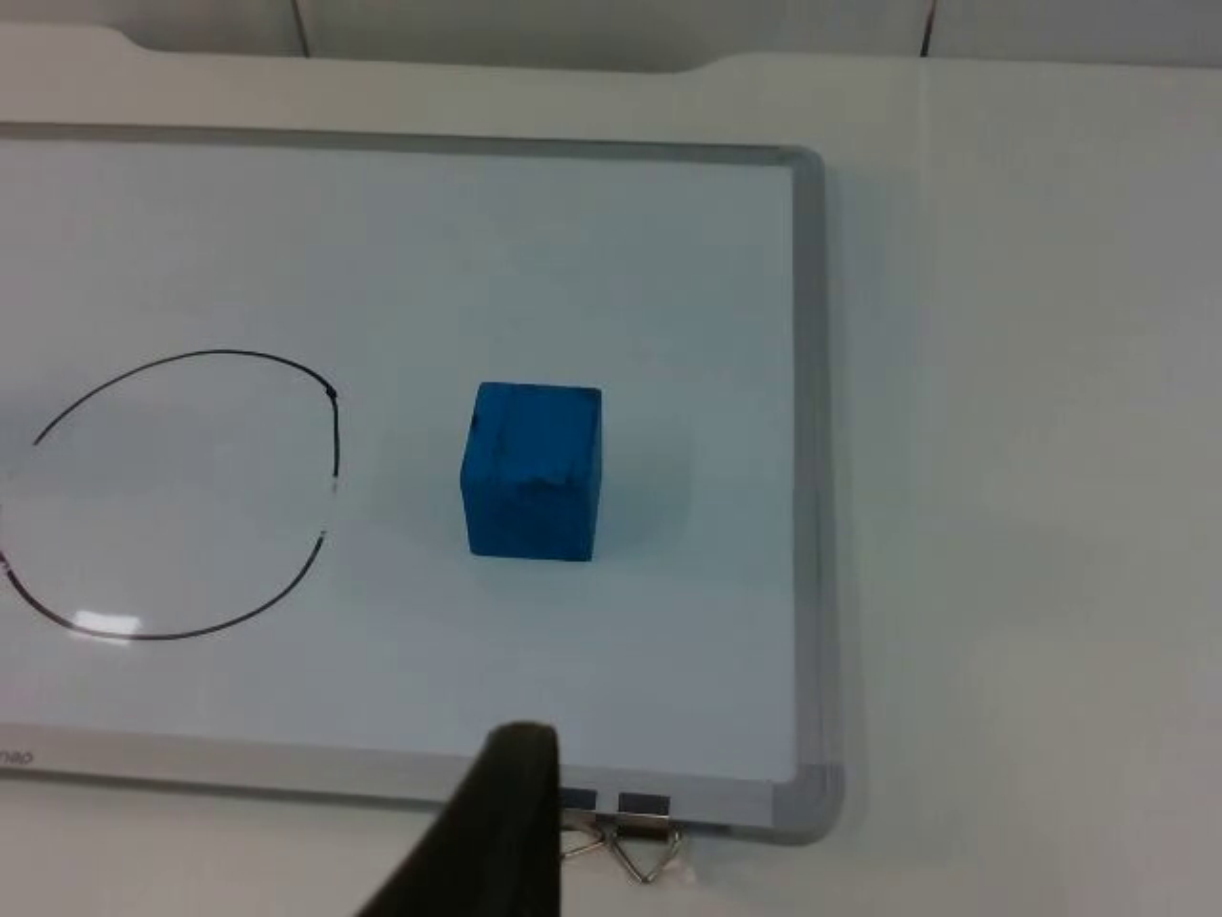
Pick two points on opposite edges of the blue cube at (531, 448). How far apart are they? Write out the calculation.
Actual size ≈ 6.7 cm
Endpoints: (526, 556), (535, 385)
Size in the image = √((535 − 526)² + (556 − 385)²) = 171 px
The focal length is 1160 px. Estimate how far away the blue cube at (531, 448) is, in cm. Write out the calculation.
Depth = focal length × actual size ÷ size in the image = 1160 × 6.7 ÷ 171 = 45.5 cm
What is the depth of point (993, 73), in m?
0.666
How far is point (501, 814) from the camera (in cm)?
9.6
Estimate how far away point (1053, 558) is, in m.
0.454
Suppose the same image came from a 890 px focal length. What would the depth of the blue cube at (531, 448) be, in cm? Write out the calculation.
Depth = focal length × actual size ÷ size in the image = 890 × 6.7 ÷ 171 = 34.9 cm
